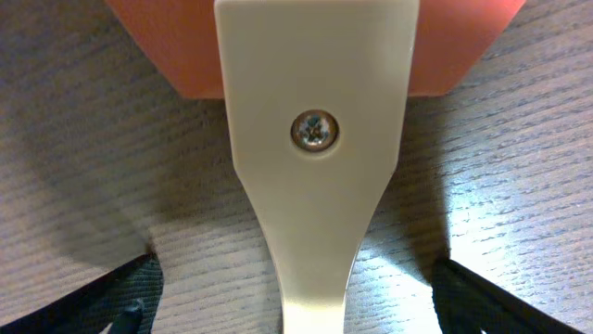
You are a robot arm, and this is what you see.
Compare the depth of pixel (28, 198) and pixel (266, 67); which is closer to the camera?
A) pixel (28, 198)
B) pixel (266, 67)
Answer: B)
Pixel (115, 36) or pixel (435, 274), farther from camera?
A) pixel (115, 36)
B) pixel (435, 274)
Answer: B)
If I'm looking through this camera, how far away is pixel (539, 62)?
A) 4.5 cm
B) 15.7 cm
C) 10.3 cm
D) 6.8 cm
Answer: D)
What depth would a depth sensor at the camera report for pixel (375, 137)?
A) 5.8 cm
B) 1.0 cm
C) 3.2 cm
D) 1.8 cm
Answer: A)
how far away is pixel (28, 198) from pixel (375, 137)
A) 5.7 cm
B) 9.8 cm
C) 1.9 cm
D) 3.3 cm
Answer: B)
